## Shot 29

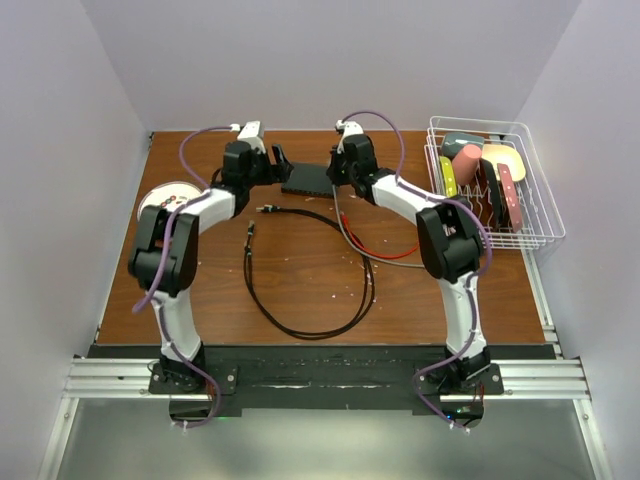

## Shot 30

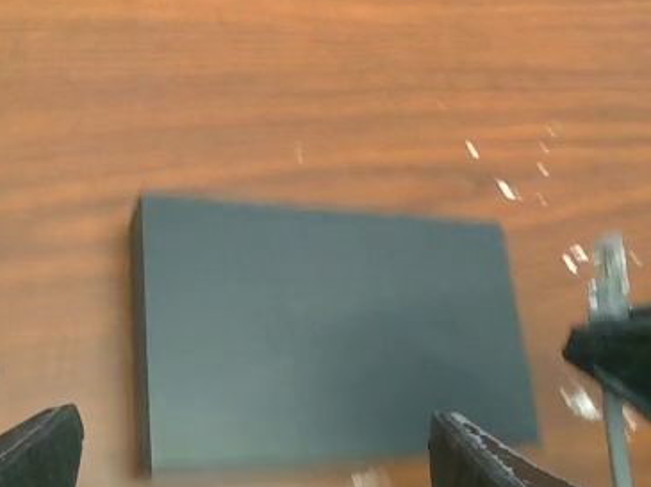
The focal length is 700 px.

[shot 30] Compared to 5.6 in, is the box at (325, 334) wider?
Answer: no
